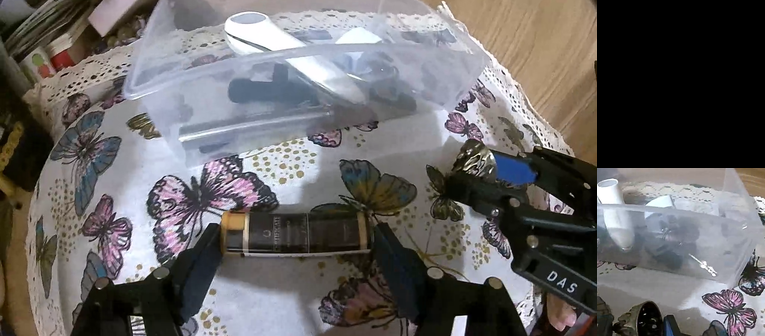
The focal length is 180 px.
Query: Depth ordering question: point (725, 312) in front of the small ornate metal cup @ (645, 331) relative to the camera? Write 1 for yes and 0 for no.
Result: 0
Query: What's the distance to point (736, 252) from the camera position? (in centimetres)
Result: Approx. 13.8cm
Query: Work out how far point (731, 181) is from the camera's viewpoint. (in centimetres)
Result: Approx. 20.2cm
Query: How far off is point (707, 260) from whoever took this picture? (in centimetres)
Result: Approx. 15.2cm
